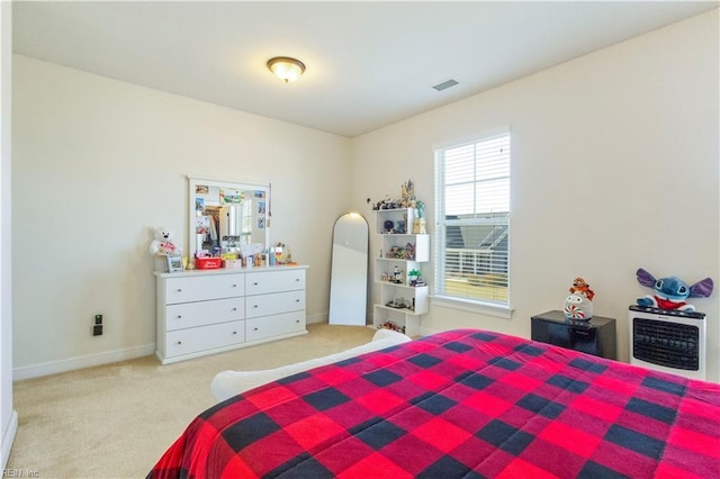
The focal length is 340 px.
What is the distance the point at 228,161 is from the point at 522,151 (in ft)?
10.5

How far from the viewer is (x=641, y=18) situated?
240 centimetres

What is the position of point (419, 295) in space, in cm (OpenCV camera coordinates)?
(69, 65, 404)

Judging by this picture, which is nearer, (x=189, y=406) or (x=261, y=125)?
(x=189, y=406)

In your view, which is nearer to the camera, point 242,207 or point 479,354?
point 479,354

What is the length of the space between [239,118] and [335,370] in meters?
3.62

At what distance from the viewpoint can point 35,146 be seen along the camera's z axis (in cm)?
300

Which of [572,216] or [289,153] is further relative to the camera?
[289,153]

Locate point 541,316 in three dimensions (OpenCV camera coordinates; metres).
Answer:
(1.49, 0.63, 2.82)

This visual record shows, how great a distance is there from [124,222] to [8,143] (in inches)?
58.2

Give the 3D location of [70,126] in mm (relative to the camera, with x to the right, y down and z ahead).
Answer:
(-2644, -1032, 3146)

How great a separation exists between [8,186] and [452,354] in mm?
2710

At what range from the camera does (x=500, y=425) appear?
1.08 meters

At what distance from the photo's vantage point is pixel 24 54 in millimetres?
2916

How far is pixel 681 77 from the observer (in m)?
2.44

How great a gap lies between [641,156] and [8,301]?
436cm

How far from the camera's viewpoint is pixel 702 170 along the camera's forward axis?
2355mm

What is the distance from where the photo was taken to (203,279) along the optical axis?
11.4ft

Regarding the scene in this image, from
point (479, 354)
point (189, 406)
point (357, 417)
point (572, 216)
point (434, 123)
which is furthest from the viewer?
point (434, 123)

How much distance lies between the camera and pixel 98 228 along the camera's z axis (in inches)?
130

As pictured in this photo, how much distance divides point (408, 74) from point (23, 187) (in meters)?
3.53

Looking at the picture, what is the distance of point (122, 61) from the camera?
2998 millimetres

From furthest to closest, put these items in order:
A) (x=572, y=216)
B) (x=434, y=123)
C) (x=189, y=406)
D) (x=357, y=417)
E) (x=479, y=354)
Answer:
(x=434, y=123)
(x=572, y=216)
(x=189, y=406)
(x=479, y=354)
(x=357, y=417)
